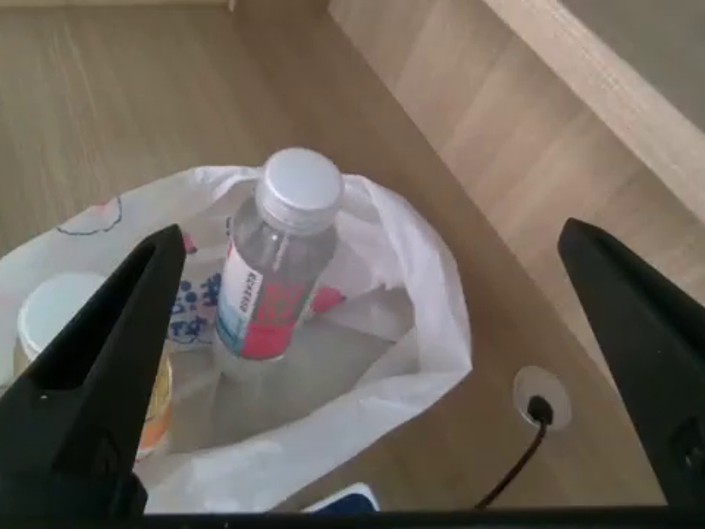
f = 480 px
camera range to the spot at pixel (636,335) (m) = 0.09
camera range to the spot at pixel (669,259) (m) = 0.38
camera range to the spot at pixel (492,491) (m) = 0.36
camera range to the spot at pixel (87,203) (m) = 0.36
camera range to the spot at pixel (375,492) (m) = 0.33
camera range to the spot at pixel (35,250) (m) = 0.28
